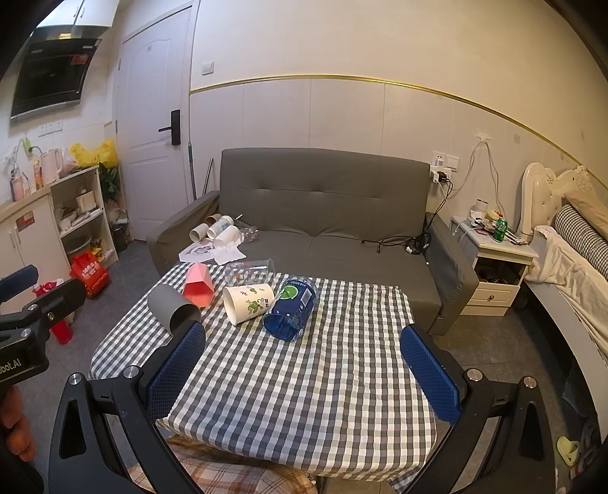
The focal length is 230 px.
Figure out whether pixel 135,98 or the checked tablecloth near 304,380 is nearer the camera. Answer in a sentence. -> In the comparison between the checked tablecloth near 304,380 and pixel 135,98, the closer to the camera is the checked tablecloth near 304,380.
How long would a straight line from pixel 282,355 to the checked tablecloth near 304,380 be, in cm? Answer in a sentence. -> The 3D distance between pixel 282,355 and the checked tablecloth near 304,380 comes to 6.0 cm.
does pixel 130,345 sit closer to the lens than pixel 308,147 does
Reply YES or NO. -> YES
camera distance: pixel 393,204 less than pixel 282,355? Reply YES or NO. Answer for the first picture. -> NO
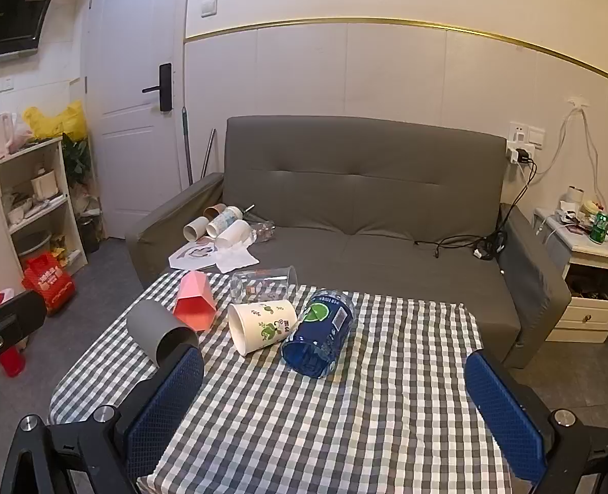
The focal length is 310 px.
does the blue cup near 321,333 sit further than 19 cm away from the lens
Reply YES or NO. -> YES
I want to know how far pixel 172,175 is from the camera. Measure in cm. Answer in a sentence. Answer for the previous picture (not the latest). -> Measured from the camera, pixel 172,175 is 145.0 cm away.
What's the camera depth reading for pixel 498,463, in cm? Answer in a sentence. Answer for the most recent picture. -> The estimated depth of pixel 498,463 from the camera is 23.3 cm.
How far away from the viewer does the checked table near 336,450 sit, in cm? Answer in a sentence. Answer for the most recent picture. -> The range from the camera to the checked table near 336,450 is 28.1 cm.
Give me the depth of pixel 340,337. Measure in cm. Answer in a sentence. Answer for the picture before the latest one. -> Along the camera's viewing axis, pixel 340,337 is 39.4 cm out.
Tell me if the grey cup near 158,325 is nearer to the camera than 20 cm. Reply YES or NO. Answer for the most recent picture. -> NO
